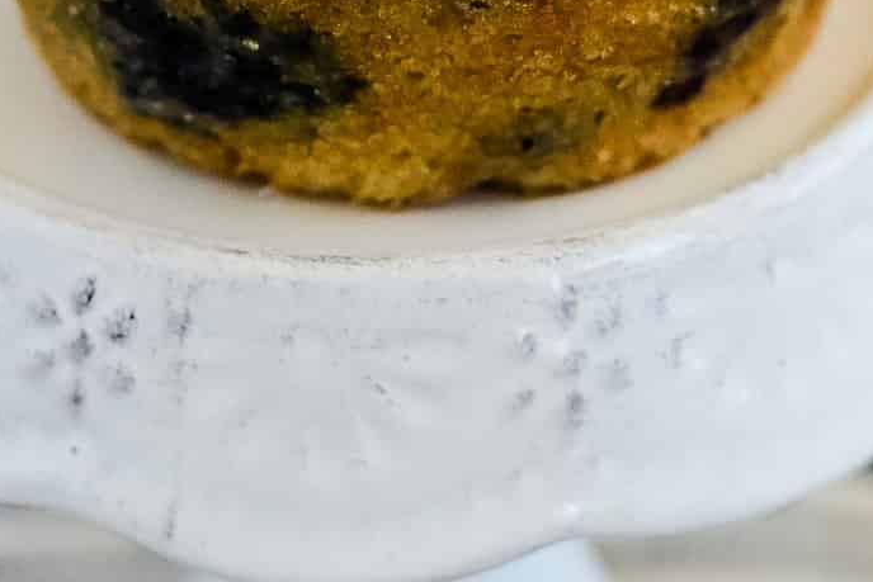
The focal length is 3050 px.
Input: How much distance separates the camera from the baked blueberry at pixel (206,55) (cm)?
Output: 20.3cm
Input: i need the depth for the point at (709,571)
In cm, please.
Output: 28.6cm
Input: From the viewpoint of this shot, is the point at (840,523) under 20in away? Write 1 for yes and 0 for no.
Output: 1
